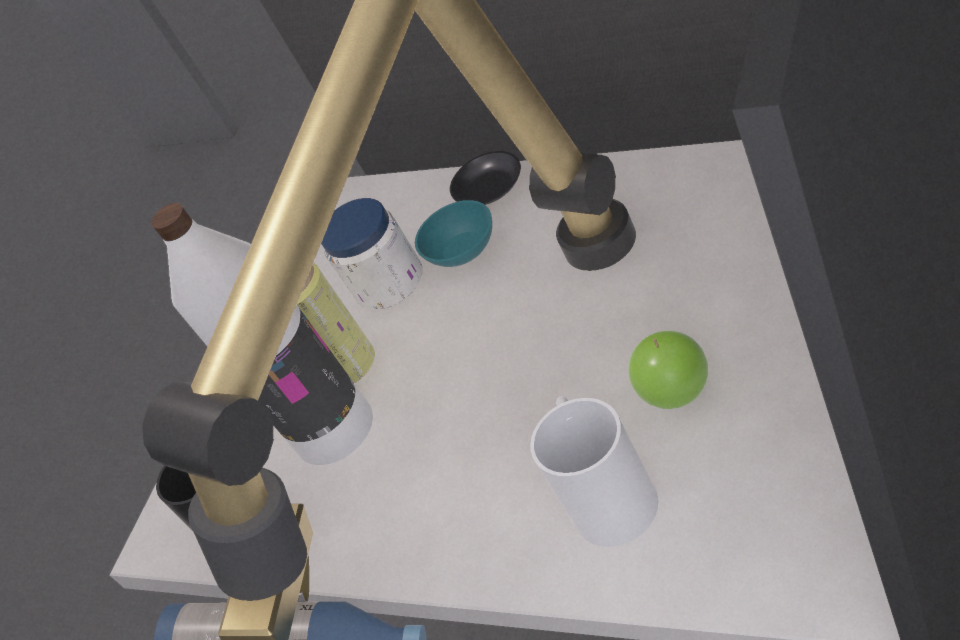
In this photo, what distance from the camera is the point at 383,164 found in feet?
5.508

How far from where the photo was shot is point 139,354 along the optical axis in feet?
9.574

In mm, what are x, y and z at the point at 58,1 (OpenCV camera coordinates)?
(-1071, -810, 3171)

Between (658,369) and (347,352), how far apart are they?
34.6 cm

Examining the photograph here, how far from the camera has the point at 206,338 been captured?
3.641ft

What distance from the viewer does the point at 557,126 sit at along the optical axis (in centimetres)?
115.4

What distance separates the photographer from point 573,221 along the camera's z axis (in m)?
1.239

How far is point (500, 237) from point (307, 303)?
0.830ft

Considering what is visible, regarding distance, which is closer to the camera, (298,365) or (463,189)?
(298,365)

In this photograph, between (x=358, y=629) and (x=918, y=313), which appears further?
(x=358, y=629)

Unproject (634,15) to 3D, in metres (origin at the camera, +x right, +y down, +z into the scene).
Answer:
(0.169, -0.333, 1.366)

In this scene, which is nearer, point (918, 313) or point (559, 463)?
point (918, 313)

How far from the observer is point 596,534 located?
3.394 ft

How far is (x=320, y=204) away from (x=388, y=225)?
0.428 meters

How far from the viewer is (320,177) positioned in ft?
2.907

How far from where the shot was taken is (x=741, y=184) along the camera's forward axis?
126.9 cm

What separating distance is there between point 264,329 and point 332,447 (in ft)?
1.286
